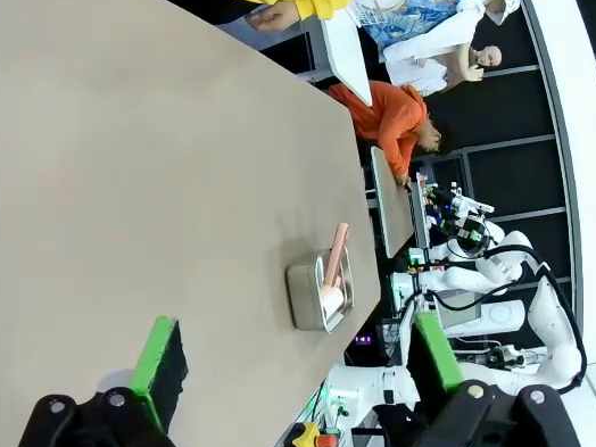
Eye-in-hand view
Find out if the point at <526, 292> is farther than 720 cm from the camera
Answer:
No.
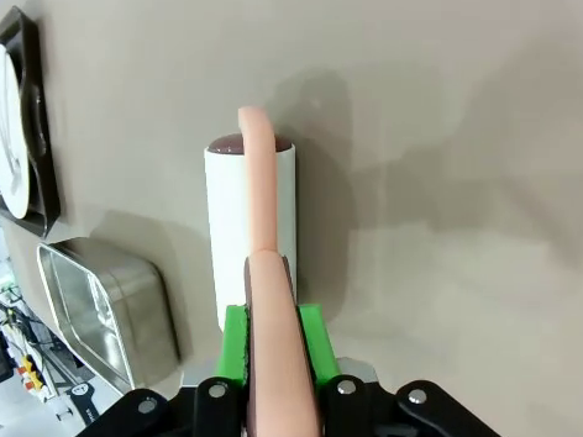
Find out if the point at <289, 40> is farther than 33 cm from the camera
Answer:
No.
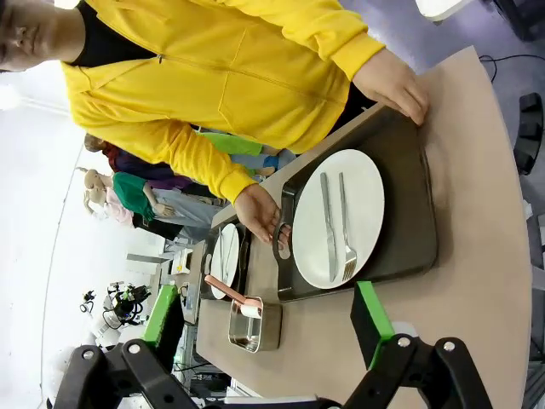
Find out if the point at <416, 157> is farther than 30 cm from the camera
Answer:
Yes.
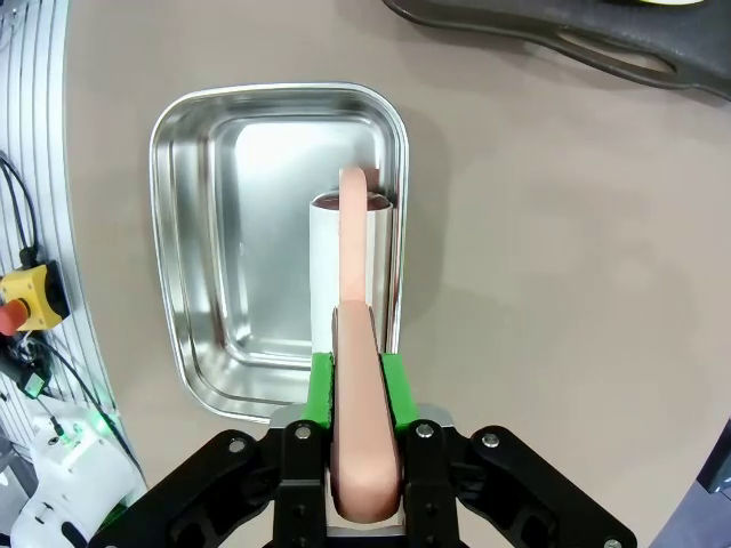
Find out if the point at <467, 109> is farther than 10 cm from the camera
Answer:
Yes.
